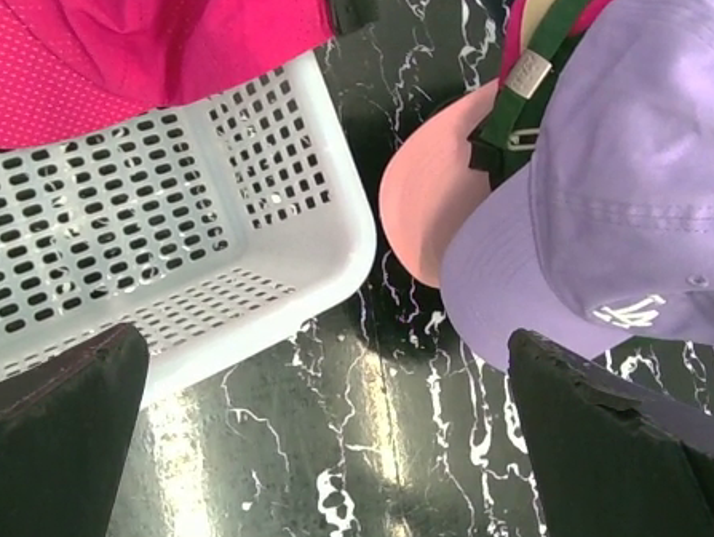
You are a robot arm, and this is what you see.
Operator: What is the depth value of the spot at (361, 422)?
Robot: 44.0cm from the camera.
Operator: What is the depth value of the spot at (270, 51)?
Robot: 31.2cm from the camera.
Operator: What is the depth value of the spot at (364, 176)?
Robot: 45.7cm from the camera.
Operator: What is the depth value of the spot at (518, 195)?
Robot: 33.3cm from the camera.
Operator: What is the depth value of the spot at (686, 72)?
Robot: 25.8cm from the camera.
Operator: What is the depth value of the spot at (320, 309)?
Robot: 31.6cm from the camera.
